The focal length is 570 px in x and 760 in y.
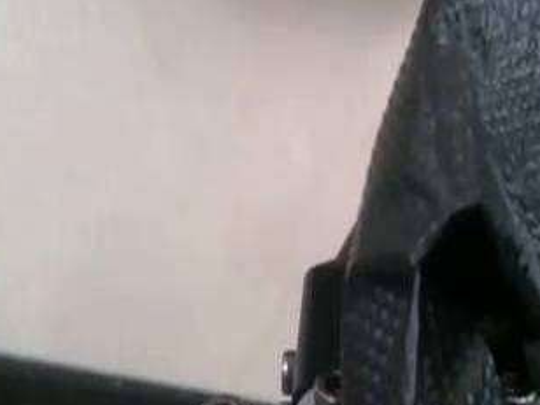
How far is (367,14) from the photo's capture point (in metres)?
0.390

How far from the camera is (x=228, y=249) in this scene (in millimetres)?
455

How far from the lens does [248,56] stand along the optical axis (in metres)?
0.386

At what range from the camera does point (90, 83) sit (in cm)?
37.2

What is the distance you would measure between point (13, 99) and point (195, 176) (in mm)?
118

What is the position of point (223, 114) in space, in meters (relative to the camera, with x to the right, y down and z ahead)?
(-0.030, -0.044, 0.401)

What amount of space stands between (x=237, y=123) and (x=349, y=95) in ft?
0.271

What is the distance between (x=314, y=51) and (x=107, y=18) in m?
0.132

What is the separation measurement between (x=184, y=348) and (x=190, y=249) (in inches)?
3.24

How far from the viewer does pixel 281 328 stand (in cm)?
51.0

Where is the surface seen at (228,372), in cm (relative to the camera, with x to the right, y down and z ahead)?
(-3.6, 11.7, 52.2)

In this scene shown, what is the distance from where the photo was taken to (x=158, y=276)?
45.3 centimetres

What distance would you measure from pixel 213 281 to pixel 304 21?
0.574 feet

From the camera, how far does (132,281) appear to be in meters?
0.450

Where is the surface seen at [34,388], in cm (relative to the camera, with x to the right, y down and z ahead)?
(-18.6, 11.2, 47.3)

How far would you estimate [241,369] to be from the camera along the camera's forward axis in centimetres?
52.4

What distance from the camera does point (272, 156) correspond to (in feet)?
1.395
